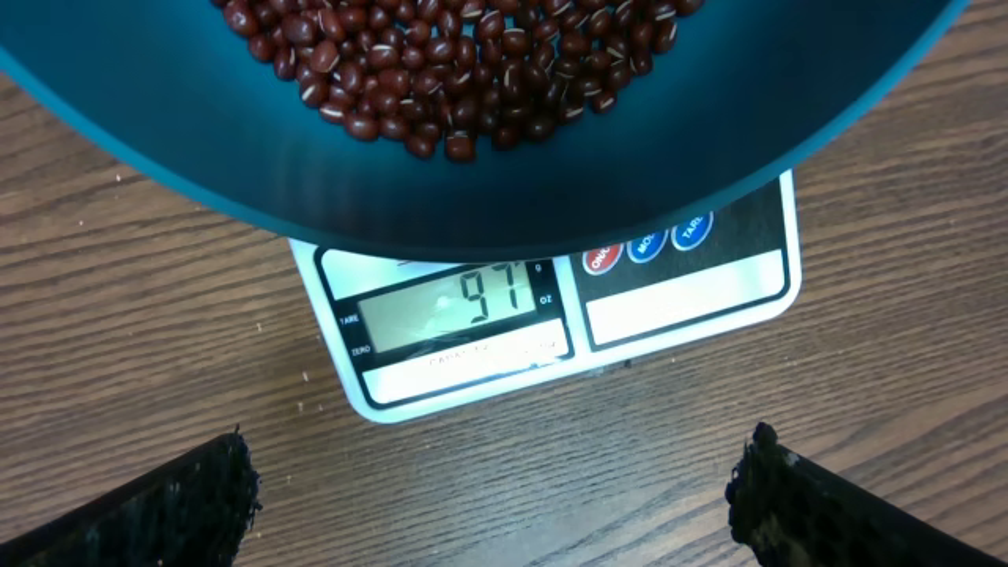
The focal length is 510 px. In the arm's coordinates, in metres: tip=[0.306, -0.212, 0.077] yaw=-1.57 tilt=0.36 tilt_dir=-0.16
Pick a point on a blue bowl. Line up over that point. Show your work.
Blue bowl: pixel (137, 68)
Where the gripper would land: (490, 369)
Offset right in the image ≈ -0.061 m
Offset up in the image ≈ 0.071 m
Image right, in the arm's axes = (cos(yaw), sin(yaw)) = (cos(-1.57), sin(-1.57)) = (0.001, -1.000)
Image up, in the arm's axes = (-sin(yaw), cos(yaw)) = (1.000, 0.001)
Move = offset right · image right + offset up · image up = -0.061 · (0.001, -1.000) + 0.071 · (1.000, 0.001) = (0.071, 0.061) m
Target = tip + move = (0.306, -0.212) + (0.071, 0.061) = (0.377, -0.151) m
Length of the move = √(0.071² + 0.061²) = 0.094 m
Already lined up (within 0.02 m)? 0.094 ≥ 0.02, so no
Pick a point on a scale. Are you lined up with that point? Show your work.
Scale: pixel (449, 333)
Where the gripper would land: (490, 369)
Offset right in the image ≈ -0.012 m
Offset up in the image ≈ 0.012 m
Image right, in the arm's axes = (cos(yaw), sin(yaw)) = (cos(-1.57), sin(-1.57)) = (0.001, -1.000)
Image up, in the arm's axes = (-sin(yaw), cos(yaw)) = (1.000, 0.001)
Move = offset right · image right + offset up · image up = -0.012 · (0.001, -1.000) + 0.012 · (1.000, 0.001) = (0.012, 0.012) m
Target = tip + move = (0.306, -0.212) + (0.012, 0.012) = (0.318, -0.200) m
Length of the move = √(0.012² + 0.012²) = 0.017 m
Lined up (within 0.02 m)? 0.017 < 0.02, so yes
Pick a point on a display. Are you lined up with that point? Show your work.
Display: pixel (466, 300)
Where the gripper would land: (490, 369)
Offset right in the image ≈ -0.007 m
Offset up in the image ≈ 0.023 m
Image right, in the arm's axes = (cos(yaw), sin(yaw)) = (cos(-1.57), sin(-1.57)) = (0.001, -1.000)
Image up, in the arm's axes = (-sin(yaw), cos(yaw)) = (1.000, 0.001)
Move = offset right · image right + offset up · image up = -0.007 · (0.001, -1.000) + 0.023 · (1.000, 0.001) = (0.023, 0.007) m
Target = tip + move = (0.306, -0.212) + (0.023, 0.007) = (0.329, -0.205) m
Length of the move = √(0.023² + 0.007²) = 0.024 m
Lined up (within 0.02 m)? 0.024 ≥ 0.02, so no
